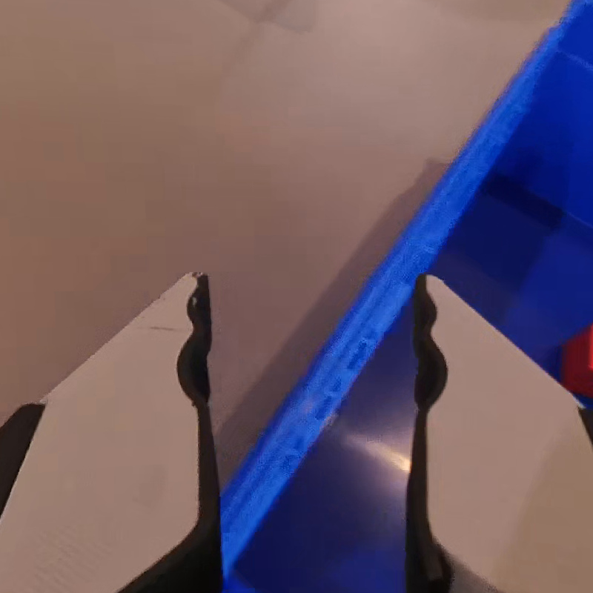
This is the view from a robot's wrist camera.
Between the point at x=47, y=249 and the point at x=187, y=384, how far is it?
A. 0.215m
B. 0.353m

A. 0.215m

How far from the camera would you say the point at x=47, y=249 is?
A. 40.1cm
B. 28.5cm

B. 28.5cm

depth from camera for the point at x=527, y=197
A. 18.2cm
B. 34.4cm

B. 34.4cm

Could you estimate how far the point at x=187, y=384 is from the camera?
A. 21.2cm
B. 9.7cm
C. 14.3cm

B. 9.7cm

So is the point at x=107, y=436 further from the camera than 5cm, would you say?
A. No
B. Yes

B. Yes

